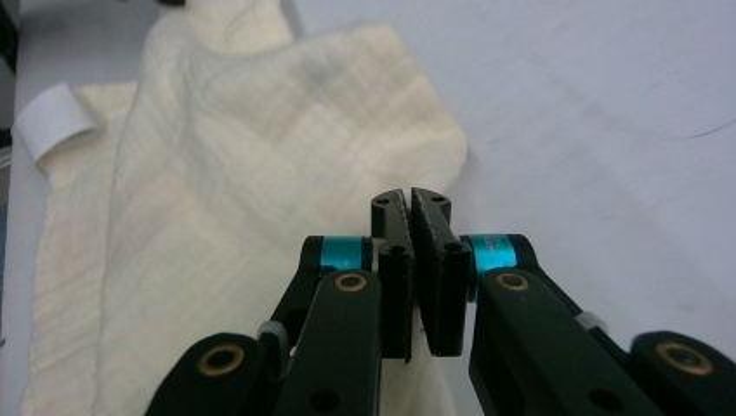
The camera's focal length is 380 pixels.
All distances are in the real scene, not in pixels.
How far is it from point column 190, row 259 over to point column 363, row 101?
4.0 inches.
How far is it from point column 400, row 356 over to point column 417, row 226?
1.4 inches.
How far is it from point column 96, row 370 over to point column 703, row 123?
9.7 inches.
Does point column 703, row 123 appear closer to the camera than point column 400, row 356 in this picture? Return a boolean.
False
